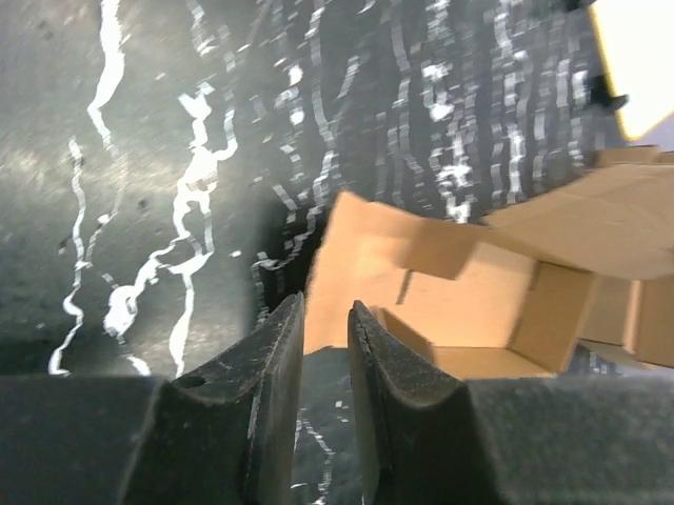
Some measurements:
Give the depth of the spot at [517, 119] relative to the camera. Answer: 39.5 cm
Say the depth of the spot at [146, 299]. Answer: 17.7 cm
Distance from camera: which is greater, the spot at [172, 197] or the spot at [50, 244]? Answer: the spot at [172, 197]
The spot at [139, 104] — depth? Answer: 17.1 cm
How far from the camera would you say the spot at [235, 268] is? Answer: 20.4 cm
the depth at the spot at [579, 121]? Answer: 50.4 cm
